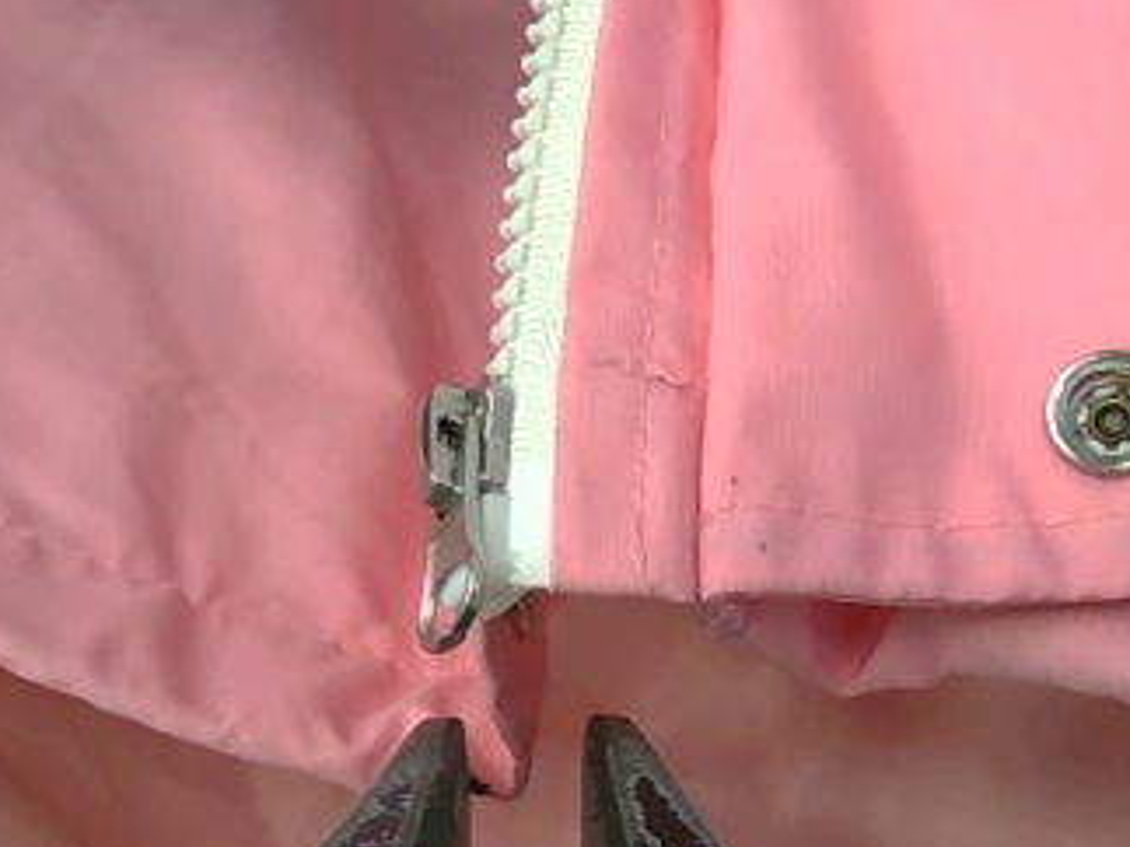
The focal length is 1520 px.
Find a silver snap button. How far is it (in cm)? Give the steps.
Location: (1114, 414)
Opposite edges: (1112, 355), (1112, 474)
Span in the image = 474 - 355 = 119 px
True span: about 1.0 cm
Depth = focal length * true span / span in the image = 1520 * 1.0 / 119 = 12.8 cm
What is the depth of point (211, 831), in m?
0.181
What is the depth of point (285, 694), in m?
0.167
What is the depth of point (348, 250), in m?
0.219
